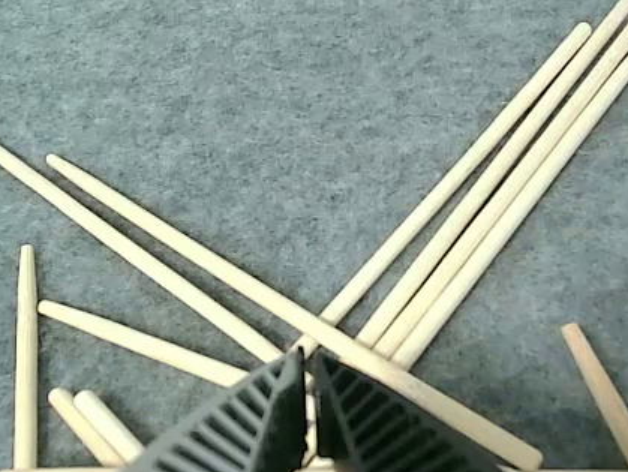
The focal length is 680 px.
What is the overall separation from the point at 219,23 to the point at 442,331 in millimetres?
130

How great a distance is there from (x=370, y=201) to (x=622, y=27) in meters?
0.10

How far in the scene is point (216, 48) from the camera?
8.89 inches

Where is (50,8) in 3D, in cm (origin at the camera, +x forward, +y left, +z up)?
(25.0, 9.3, 8.1)

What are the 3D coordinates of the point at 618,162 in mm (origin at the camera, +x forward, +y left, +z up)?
(182, -83, 20)

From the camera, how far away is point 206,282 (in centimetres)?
18.5

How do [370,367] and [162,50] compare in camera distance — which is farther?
[162,50]

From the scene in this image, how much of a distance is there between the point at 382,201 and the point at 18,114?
0.12m

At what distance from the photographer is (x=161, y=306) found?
18.5 centimetres

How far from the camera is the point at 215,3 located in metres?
0.24

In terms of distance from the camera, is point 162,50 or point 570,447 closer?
point 570,447

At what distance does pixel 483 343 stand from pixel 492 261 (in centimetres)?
2.2

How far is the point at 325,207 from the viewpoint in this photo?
191mm

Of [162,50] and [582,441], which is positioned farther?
[162,50]

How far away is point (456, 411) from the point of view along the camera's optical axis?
6.16 inches

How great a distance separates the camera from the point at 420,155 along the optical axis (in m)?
0.19

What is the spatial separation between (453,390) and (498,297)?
0.03 m

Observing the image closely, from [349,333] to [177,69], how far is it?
10.9 centimetres

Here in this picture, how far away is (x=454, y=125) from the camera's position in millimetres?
196

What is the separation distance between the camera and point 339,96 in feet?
0.68

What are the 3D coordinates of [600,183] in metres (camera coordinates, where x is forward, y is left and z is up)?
(0.180, -0.077, 0.014)
